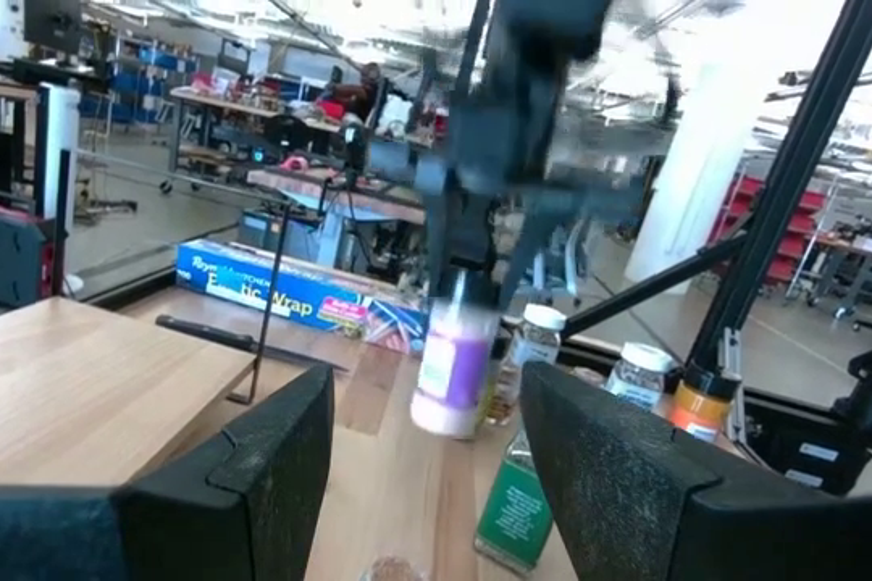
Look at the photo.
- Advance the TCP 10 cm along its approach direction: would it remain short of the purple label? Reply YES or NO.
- YES
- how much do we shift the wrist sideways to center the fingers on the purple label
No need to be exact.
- right: 4 cm
